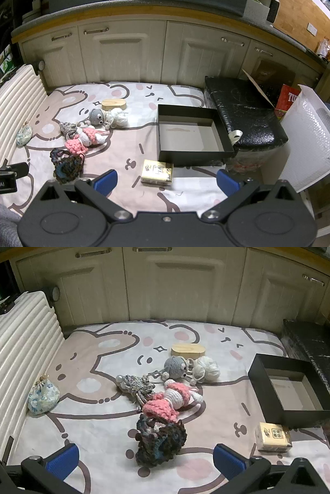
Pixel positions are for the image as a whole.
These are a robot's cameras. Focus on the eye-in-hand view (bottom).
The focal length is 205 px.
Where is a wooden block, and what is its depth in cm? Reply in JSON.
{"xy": [188, 350], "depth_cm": 50.9}
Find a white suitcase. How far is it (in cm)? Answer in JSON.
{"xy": [2, 366], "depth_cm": 38.8}
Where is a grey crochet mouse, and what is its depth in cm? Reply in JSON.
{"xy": [175, 367], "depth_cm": 46.3}
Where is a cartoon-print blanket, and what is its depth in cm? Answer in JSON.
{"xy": [97, 423], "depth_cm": 44.3}
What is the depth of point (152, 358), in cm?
55.3
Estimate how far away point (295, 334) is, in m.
0.50
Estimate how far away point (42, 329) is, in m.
0.55
